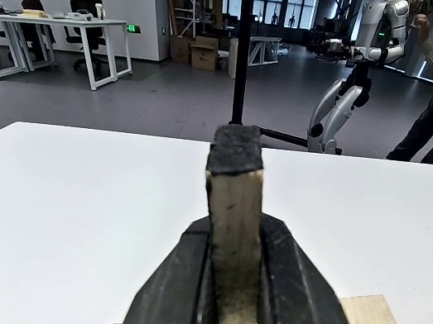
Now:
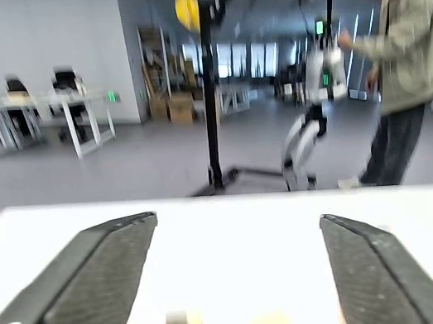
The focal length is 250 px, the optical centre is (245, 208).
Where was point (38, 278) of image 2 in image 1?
on the gripper
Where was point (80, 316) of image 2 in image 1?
on the gripper
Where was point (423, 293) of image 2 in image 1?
on the gripper
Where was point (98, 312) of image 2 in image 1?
on the gripper
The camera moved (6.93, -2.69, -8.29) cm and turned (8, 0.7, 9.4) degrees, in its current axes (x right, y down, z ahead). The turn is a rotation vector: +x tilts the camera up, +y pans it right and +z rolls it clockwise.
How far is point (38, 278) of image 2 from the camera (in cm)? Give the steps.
Same point in image 1: it moves with the camera, so can't triangulate
Depth ≈ 5.5 cm
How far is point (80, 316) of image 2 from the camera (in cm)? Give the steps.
Same point in image 1: it moves with the camera, so can't triangulate
Depth ≈ 5.6 cm
